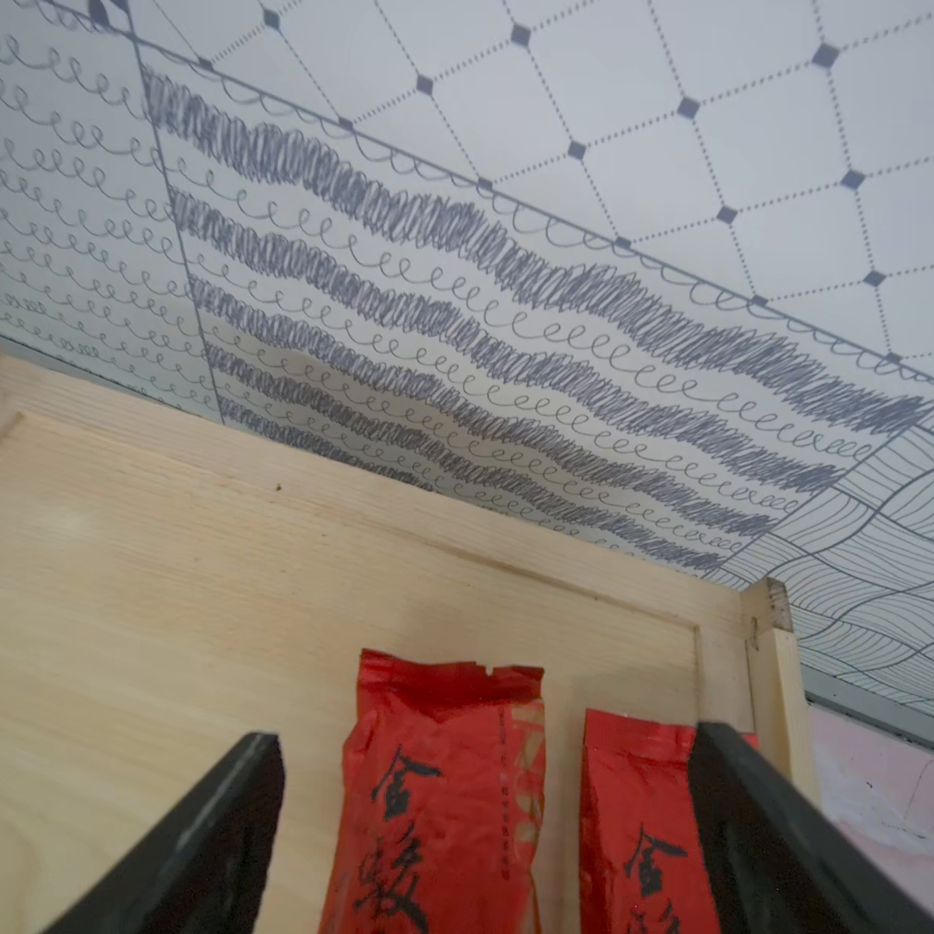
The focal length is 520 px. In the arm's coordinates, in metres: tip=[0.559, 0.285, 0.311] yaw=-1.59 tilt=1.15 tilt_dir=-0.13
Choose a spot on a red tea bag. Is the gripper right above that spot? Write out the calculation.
Red tea bag: at (444, 750)
Spot straight below the gripper: (442, 791)
Offset right in the image ~ 0.001 m
Offset up in the image ~ 0.008 m
Image right, in the arm's axes = (cos(yaw), sin(yaw)) = (cos(-1.59), sin(-1.59)) = (-0.019, -1.000)
Image up, in the arm's axes = (-sin(yaw), cos(yaw)) = (1.000, -0.019)
Move = offset right * image right + offset up * image up = 0.001 * (-0.019, -1.000) + 0.008 * (1.000, -0.019) = (0.008, -0.001) m
New position = tip + move = (0.559, 0.285) + (0.008, -0.001) = (0.567, 0.284) m
Distance to move = sqrt(0.008**2 + (-0.001)**2) = 0.008 m
Lined up (within 0.02 m)? 0.008 < 0.02, so yes
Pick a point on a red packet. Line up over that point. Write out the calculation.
Red packet: at (641, 877)
Spot straight below the gripper: (442, 791)
Offset right in the image ~ 0.054 m
Offset up in the image ~ -0.015 m
Image right, in the arm's axes = (cos(yaw), sin(yaw)) = (cos(-1.59), sin(-1.59)) = (-0.019, -1.000)
Image up, in the arm's axes = (-sin(yaw), cos(yaw)) = (1.000, -0.019)
Move = offset right * image right + offset up * image up = 0.054 * (-0.019, -1.000) + (-0.015) * (1.000, -0.019) = (-0.016, -0.054) m
New position = tip + move = (0.559, 0.285) + (-0.016, -0.054) = (0.543, 0.231) m
Distance to move = sqrt((-0.016)**2 + (-0.054)**2) = 0.056 m
Lined up before moving (within 0.02 m)? 0.056 >= 0.02, so no
